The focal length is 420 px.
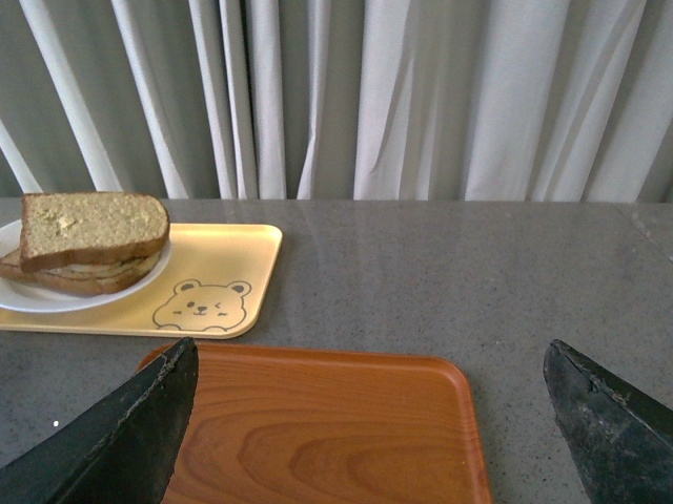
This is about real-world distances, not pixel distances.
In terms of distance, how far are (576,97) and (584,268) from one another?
0.24 meters

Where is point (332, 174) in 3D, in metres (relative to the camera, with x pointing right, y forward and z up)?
(-0.006, 0.700, 0.137)

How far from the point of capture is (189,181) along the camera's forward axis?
724 millimetres

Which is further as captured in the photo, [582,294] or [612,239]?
[612,239]

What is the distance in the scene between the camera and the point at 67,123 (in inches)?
27.18

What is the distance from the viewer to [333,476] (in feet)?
1.02

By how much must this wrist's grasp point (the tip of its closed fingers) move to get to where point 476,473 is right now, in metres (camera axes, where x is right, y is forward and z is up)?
(0.097, 0.209, -0.139)

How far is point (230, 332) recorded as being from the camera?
0.44 meters

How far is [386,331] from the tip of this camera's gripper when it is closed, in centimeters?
35.1

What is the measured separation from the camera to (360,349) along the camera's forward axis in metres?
0.42

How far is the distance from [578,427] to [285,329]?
1.248 feet

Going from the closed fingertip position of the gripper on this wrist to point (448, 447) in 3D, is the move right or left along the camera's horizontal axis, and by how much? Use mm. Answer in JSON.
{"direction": "right", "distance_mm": 81}

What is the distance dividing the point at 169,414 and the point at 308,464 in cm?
26.9

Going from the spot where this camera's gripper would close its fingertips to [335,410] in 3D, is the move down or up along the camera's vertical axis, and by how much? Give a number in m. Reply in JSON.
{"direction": "down", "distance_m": 0.110}

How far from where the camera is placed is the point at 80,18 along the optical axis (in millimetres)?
600

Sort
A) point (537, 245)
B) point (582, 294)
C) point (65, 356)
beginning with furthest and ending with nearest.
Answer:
point (537, 245) > point (582, 294) > point (65, 356)

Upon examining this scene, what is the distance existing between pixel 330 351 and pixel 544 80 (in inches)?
18.05

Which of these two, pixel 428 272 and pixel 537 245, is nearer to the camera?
pixel 428 272

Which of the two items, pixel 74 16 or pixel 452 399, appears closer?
pixel 452 399

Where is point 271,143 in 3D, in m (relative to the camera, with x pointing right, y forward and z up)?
(-0.101, 0.656, 0.178)

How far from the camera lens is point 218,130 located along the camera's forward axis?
0.65 m

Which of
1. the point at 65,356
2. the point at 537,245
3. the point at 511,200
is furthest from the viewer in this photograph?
the point at 511,200

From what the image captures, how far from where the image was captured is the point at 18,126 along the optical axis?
686 millimetres

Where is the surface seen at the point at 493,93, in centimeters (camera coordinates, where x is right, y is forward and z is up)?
(22.1, 58.6, 23.0)

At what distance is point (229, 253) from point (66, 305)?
20.1 cm

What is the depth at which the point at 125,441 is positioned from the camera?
0.230 feet

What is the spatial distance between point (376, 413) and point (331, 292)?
0.576 feet
